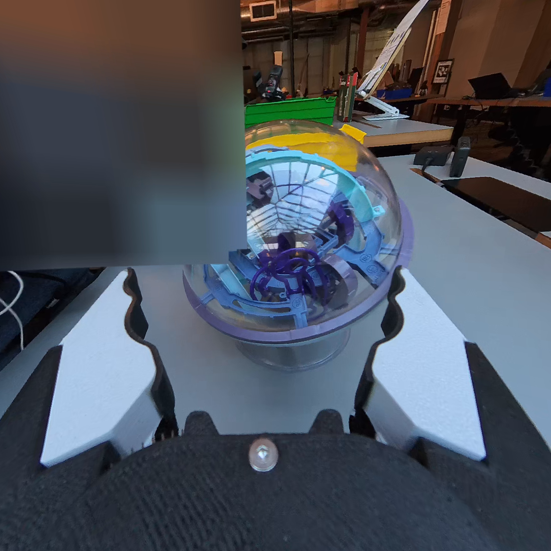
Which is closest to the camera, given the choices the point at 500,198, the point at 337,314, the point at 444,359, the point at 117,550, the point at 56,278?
the point at 117,550

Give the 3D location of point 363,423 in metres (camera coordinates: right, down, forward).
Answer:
(0.057, 0.098, 0.167)

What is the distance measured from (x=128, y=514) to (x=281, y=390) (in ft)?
0.525

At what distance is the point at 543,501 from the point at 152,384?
0.280ft

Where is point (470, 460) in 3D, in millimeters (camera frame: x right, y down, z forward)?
(40, 39, 54)

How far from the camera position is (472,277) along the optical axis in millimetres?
284

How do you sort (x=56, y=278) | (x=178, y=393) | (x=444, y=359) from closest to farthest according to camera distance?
(x=444, y=359) → (x=178, y=393) → (x=56, y=278)

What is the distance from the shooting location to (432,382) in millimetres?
69

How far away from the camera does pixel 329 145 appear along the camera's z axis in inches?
5.93

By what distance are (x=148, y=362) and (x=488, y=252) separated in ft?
1.289

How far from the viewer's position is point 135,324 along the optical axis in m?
0.094

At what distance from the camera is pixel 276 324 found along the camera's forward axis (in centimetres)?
13.3

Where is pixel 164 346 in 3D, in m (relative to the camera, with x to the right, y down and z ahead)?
(-0.106, 0.068, 0.235)

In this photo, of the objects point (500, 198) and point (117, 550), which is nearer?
point (117, 550)

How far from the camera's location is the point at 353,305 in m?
0.129

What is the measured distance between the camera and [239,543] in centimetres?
3.9

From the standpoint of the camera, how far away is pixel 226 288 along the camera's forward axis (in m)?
0.142

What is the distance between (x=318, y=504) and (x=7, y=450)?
6.6 cm

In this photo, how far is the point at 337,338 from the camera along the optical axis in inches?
8.81

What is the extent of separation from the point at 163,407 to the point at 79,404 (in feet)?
0.070

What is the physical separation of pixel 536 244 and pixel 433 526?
0.420 meters

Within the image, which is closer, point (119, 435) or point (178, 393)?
point (119, 435)
